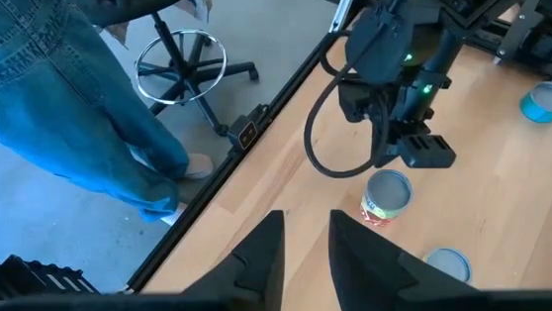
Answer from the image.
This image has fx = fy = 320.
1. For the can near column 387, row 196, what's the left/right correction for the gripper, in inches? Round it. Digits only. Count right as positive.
5
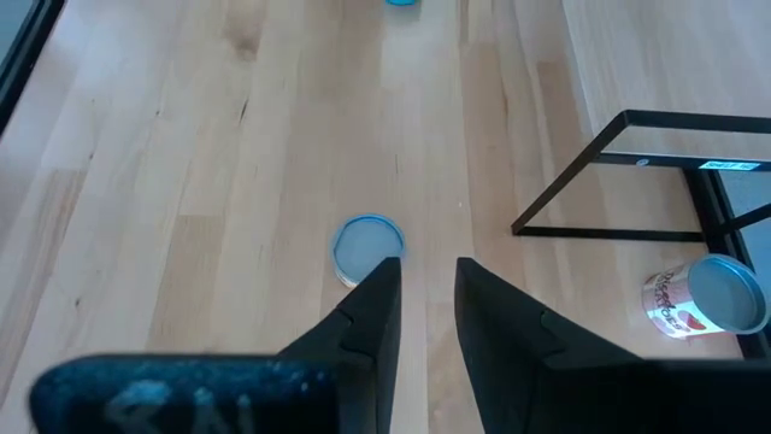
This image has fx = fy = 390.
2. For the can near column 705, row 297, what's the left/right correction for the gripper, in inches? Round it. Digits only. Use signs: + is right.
10
